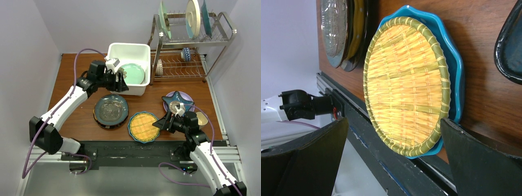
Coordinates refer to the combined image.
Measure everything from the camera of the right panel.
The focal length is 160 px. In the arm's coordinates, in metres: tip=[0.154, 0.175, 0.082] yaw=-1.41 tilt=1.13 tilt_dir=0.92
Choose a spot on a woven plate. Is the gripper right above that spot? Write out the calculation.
Woven plate: pixel (405, 86)
Where the gripper would land: (430, 112)
Gap right in the image ~ -0.048 m
Gap up in the image ~ 0.026 m
Image right, in the arm's axes = (cos(yaw), sin(yaw)) = (cos(-1.41), sin(-1.41)) = (0.160, -0.987)
Image up, in the arm's axes = (-sin(yaw), cos(yaw)) = (0.987, 0.160)
Move = gap right * image right + gap up * image up = -0.048 * (0.160, -0.987) + 0.026 * (0.987, 0.160) = (0.018, 0.052) m
Target = tip + move = (0.154, 0.175) + (0.018, 0.052) = (0.172, 0.227) m
Distance to move = sqrt(0.018**2 + 0.052**2) = 0.055 m
Lined up (within 0.02 m)? 0.055 >= 0.02, so no
